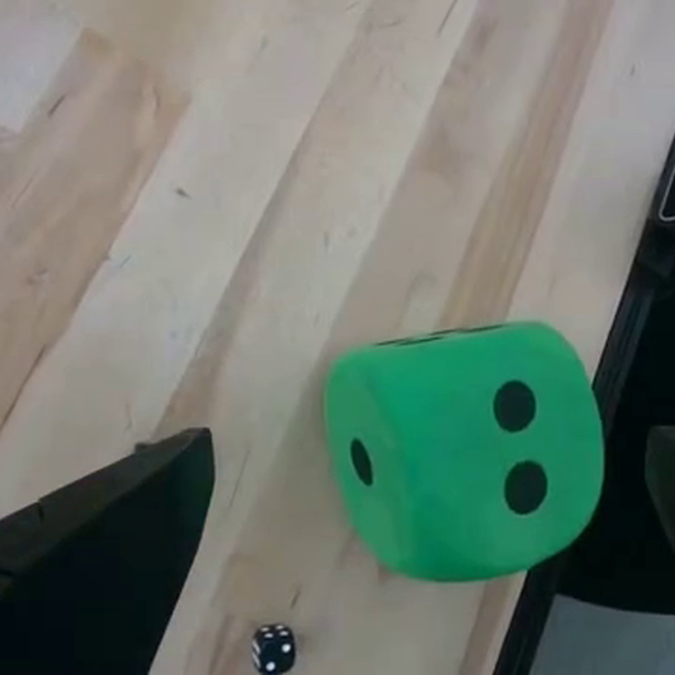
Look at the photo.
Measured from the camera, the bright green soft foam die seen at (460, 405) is nineteen centimetres away.
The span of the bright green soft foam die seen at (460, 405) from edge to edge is ten centimetres.
